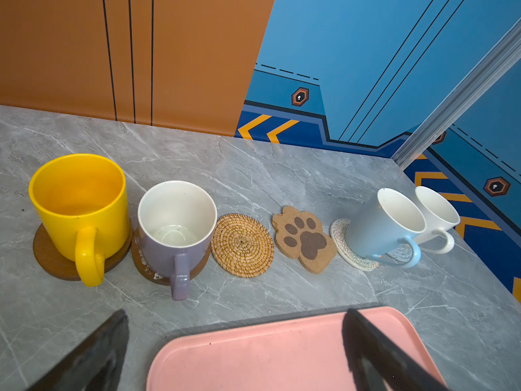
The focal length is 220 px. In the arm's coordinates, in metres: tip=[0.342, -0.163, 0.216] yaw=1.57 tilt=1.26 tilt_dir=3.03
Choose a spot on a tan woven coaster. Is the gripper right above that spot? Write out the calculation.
Tan woven coaster: pixel (241, 241)
Going straight down, the gripper lands at: (176, 387)
Error right in the picture: about 0.073 m
Error up in the picture: about 0.173 m
Picture right, in the arm's axes = (cos(yaw), sin(yaw)) = (cos(1.57), sin(1.57)) = (0.001, 1.000)
Picture up, in the arm's axes = (-sin(yaw), cos(yaw)) = (-1.000, 0.001)
Move = error right * picture right + error up * picture up = 0.073 * (0.001, 1.000) + 0.173 * (-1.000, 0.001) = (-0.173, 0.073) m
New position = tip + move = (0.342, -0.163) + (-0.173, 0.073) = (0.169, -0.090) m
Length of the move = sqrt((-0.173)^2 + 0.073^2) = 0.188 m
Lined up (within 0.02 m)? 0.188 >= 0.02, so no
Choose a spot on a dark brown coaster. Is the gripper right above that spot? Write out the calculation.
Dark brown coaster: pixel (55, 263)
Going straight down, the gripper lands at: (176, 387)
Error right in the picture: about -0.158 m
Error up in the picture: about 0.103 m
Picture right, in the arm's axes = (cos(yaw), sin(yaw)) = (cos(1.57), sin(1.57)) = (0.001, 1.000)
Picture up, in the arm's axes = (-sin(yaw), cos(yaw)) = (-1.000, 0.001)
Move = error right * picture right + error up * picture up = -0.158 * (0.001, 1.000) + 0.103 * (-1.000, 0.001) = (-0.103, -0.158) m
New position = tip + move = (0.342, -0.163) + (-0.103, -0.158) = (0.239, -0.321) m
Length of the move = sqrt((-0.103)^2 + (-0.158)^2) = 0.189 m
Lined up (within 0.02 m)? 0.189 >= 0.02, so no
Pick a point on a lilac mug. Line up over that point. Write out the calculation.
Lilac mug: pixel (176, 206)
Going straight down, the gripper lands at: (176, 387)
Error right in the picture: about -0.036 m
Error up in the picture: about 0.172 m
Picture right, in the arm's axes = (cos(yaw), sin(yaw)) = (cos(1.57), sin(1.57)) = (0.001, 1.000)
Picture up, in the arm's axes = (-sin(yaw), cos(yaw)) = (-1.000, 0.001)
Move = error right * picture right + error up * picture up = -0.036 * (0.001, 1.000) + 0.172 * (-1.000, 0.001) = (-0.172, -0.036) m
New position = tip + move = (0.342, -0.163) + (-0.172, -0.036) = (0.170, -0.199) m
Length of the move = sqrt((-0.172)^2 + (-0.036)^2) = 0.176 m
Already lined up (within 0.02 m)? 0.176 >= 0.02, so no
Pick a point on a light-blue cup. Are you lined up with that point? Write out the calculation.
Light-blue cup: pixel (389, 220)
Going straight down, the gripper lands at: (176, 387)
Error right in the picture: about 0.272 m
Error up in the picture: about 0.177 m
Picture right, in the arm's axes = (cos(yaw), sin(yaw)) = (cos(1.57), sin(1.57)) = (0.001, 1.000)
Picture up, in the arm's axes = (-sin(yaw), cos(yaw)) = (-1.000, 0.001)
Move = error right * picture right + error up * picture up = 0.272 * (0.001, 1.000) + 0.177 * (-1.000, 0.001) = (-0.177, 0.272) m
New position = tip + move = (0.342, -0.163) + (-0.177, 0.272) = (0.165, 0.109) m
Length of the move = sqrt((-0.177)^2 + 0.272^2) = 0.325 m
Lined up (within 0.02 m)? 0.325 >= 0.02, so no
